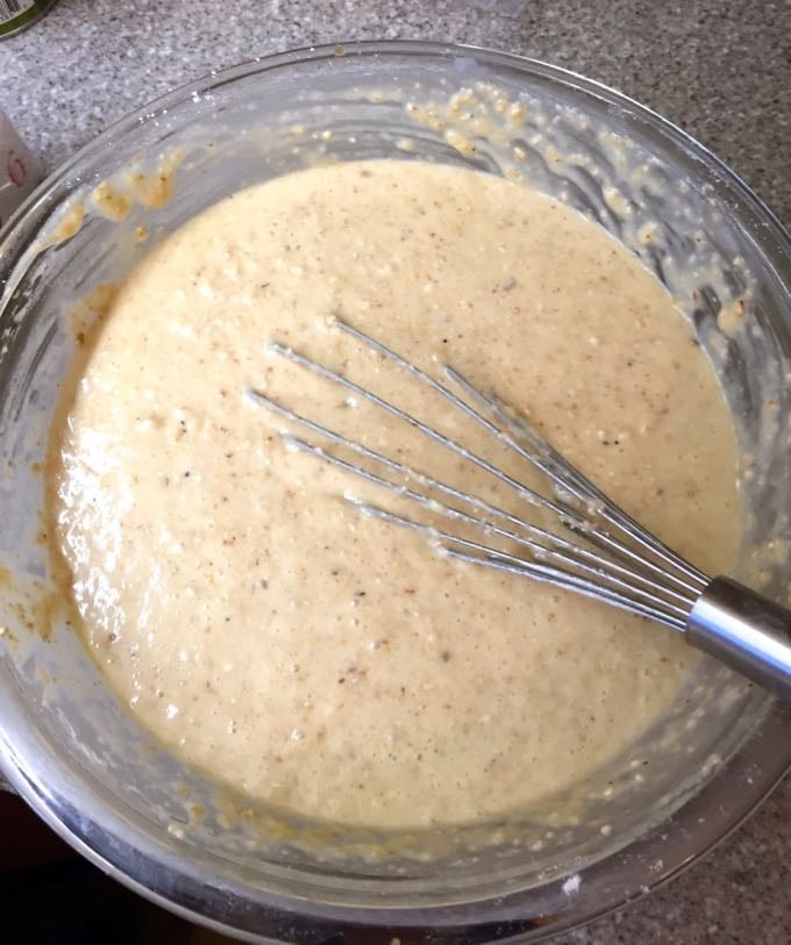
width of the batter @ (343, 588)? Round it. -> 19 centimeters
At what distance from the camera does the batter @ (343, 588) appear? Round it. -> 38 centimeters
